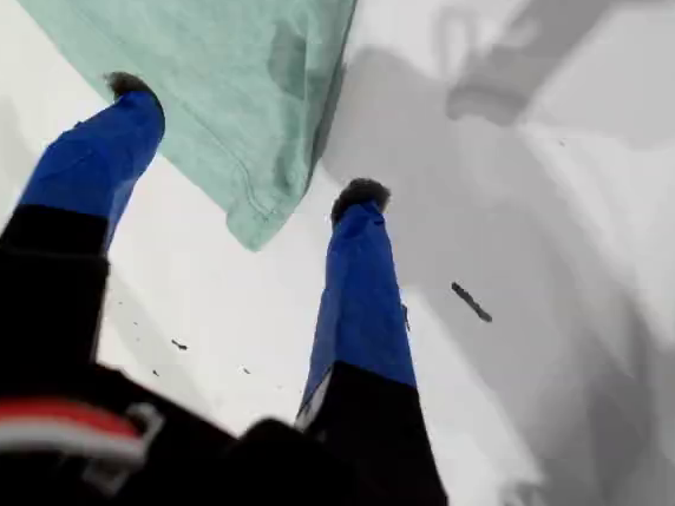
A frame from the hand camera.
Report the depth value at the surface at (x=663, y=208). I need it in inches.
About 6.7 in.

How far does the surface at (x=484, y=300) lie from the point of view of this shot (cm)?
Its depth is about 21.4 cm.

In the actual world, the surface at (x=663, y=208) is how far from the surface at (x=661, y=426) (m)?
~0.071 m

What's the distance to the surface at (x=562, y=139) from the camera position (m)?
That's 0.183 m.

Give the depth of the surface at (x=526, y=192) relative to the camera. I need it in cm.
Depth: 19.4 cm.

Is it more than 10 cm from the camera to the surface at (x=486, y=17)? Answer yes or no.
Yes.

